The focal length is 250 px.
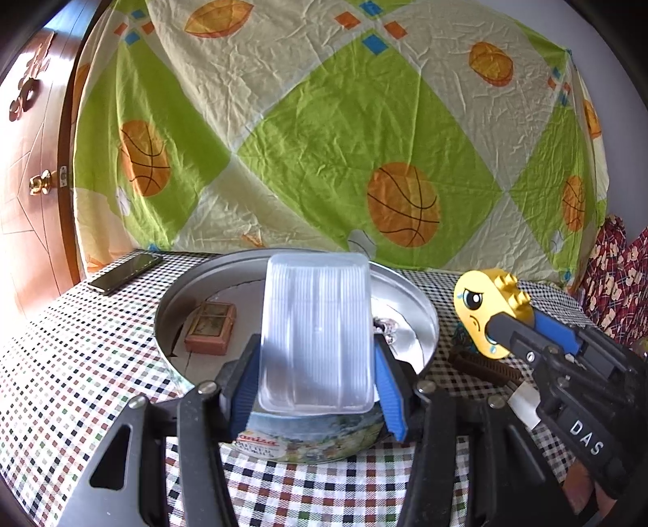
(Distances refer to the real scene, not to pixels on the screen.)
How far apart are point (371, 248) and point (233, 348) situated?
1.109 ft

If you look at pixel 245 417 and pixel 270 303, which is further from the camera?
pixel 270 303

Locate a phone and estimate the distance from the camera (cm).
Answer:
(125,271), 34.9 cm

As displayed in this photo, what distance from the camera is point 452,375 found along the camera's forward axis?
0.735ft

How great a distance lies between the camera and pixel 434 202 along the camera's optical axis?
41.6 cm

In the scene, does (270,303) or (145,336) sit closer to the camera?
(270,303)

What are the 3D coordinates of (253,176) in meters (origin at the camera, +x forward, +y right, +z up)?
(0.411, -0.115, 0.181)

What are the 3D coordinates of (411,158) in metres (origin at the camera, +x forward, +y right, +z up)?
(0.378, 0.167, 0.209)

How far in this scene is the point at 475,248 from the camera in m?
0.46

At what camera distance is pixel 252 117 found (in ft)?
1.14

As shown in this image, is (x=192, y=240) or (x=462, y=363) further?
(x=192, y=240)

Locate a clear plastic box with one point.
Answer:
(318, 330)

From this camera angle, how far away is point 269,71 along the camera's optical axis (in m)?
0.31

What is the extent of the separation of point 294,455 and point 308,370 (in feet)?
0.25

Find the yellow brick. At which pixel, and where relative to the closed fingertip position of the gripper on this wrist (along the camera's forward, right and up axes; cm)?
(482, 312), offset (0.2, 10.7, 1.2)

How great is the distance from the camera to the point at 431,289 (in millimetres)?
418

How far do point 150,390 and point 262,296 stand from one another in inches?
7.46

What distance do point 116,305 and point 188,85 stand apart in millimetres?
405

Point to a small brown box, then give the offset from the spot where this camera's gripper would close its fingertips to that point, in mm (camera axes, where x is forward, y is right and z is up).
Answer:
(210, 328), offset (98, -106, -17)

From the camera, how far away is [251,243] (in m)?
0.47

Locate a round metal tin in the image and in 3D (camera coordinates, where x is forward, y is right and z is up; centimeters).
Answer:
(421, 320), at (24.2, 11.0, -4.6)

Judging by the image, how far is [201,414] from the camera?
2.37 inches

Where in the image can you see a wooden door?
(28, 170)
